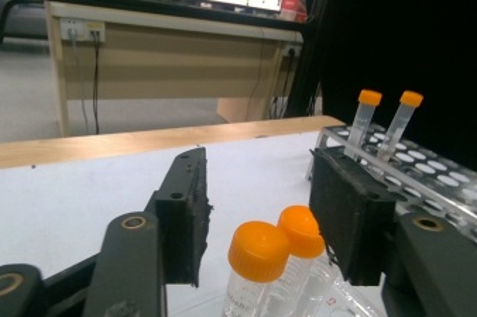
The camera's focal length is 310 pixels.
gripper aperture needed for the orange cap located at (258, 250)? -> ~0.8 in
